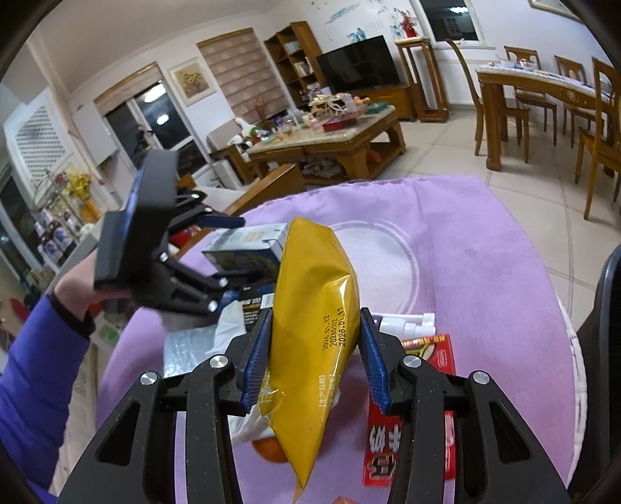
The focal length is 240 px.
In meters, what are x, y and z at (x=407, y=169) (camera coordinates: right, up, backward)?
(0.746, 0.704, -1.687)

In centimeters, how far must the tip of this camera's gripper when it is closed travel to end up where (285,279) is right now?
3.0

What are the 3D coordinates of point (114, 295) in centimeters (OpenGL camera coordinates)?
(-16.0, -2.9, -14.6)

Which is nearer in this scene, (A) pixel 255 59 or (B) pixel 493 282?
(B) pixel 493 282

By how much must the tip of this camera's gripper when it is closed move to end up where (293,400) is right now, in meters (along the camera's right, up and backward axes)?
(-0.009, -0.025, 0.036)

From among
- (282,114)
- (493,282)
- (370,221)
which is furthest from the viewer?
(282,114)

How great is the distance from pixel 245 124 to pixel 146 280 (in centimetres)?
365.4

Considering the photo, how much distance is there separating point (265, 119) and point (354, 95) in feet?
4.781

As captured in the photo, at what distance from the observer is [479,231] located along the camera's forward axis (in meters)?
0.184

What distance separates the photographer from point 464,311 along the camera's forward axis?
14.8 cm

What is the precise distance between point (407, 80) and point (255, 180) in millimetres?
2343

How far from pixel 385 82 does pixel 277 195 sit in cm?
269.9

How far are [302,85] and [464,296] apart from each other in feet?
14.135

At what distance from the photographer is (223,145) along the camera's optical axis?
120.05 inches

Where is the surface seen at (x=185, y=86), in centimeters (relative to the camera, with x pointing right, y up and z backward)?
(-185.6, 255.1, -250.9)

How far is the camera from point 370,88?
257.2cm

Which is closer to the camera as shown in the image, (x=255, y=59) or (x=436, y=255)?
(x=436, y=255)

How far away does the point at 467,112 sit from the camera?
2.141 meters

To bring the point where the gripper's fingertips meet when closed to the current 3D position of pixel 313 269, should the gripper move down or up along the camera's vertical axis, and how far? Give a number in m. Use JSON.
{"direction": "up", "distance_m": 0.031}

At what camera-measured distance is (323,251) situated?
0.137 metres

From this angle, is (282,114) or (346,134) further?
(282,114)

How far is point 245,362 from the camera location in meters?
0.082

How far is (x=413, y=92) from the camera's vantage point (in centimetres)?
220.5

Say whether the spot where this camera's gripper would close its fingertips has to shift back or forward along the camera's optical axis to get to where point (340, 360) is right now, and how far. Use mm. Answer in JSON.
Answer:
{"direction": "back", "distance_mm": 31}

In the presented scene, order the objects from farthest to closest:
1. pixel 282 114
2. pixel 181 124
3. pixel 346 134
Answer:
pixel 282 114 → pixel 181 124 → pixel 346 134

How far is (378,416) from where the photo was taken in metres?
0.109

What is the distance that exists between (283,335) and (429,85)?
3289 mm
